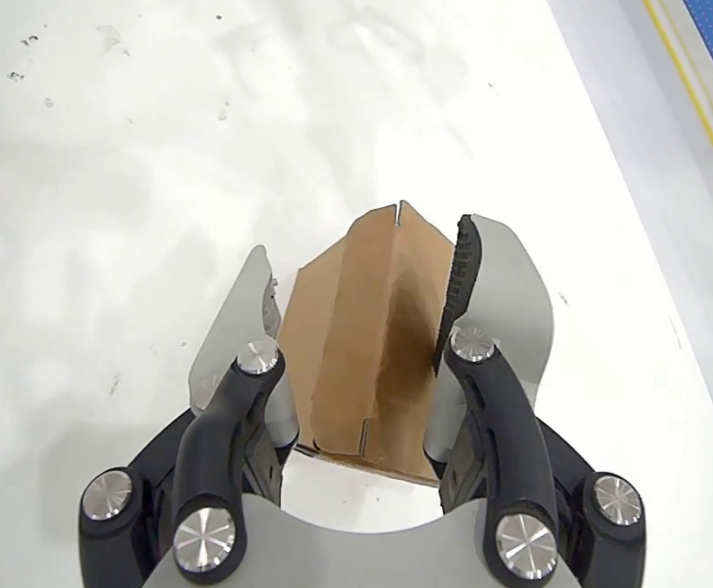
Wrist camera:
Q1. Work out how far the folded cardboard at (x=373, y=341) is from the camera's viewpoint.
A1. 12.5 centimetres or so.

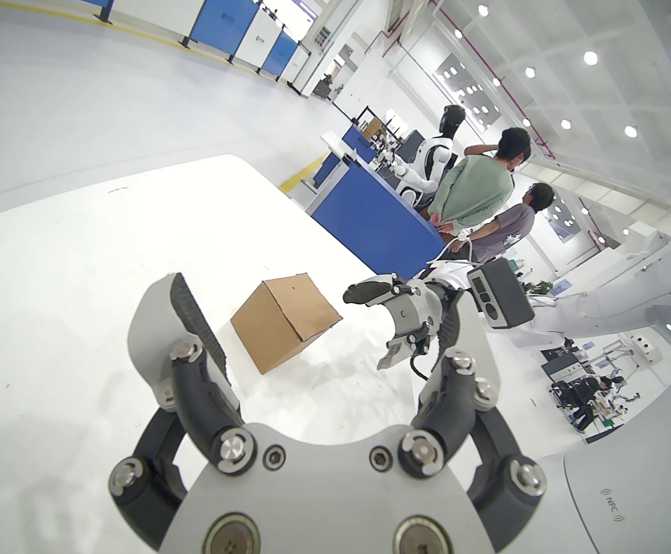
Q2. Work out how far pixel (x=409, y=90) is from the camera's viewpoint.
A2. 590.4 centimetres or so.

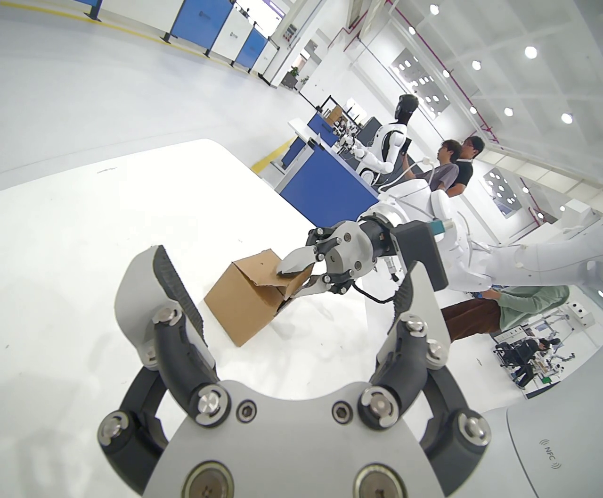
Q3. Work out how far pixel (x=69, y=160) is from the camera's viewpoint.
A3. 106.4 centimetres or so.

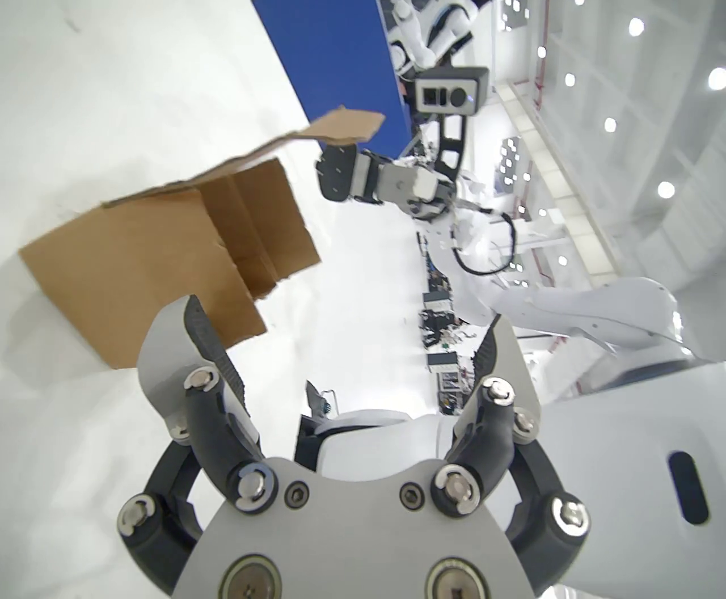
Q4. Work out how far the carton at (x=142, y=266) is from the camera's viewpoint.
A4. 11.8 centimetres or so.

